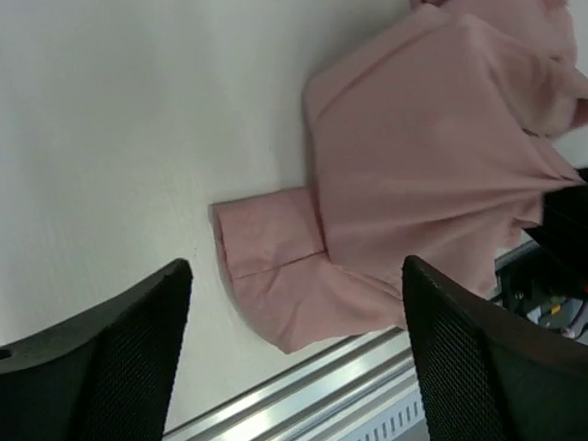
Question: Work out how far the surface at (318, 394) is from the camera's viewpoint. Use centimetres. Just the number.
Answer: 42.2

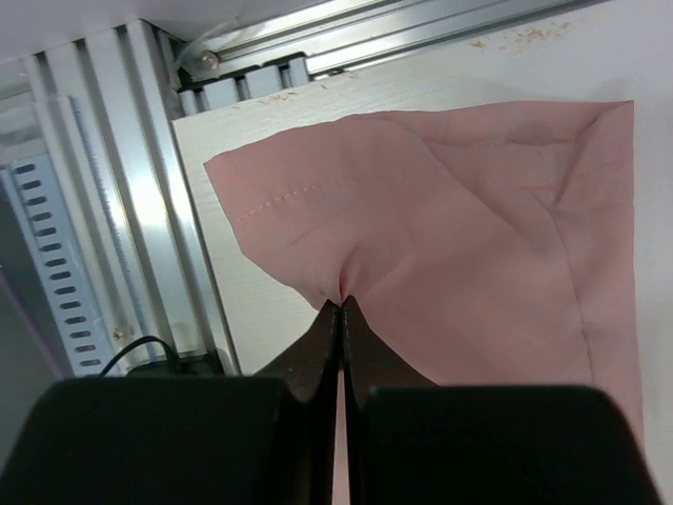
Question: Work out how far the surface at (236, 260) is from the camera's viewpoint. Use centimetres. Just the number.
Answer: 26.9

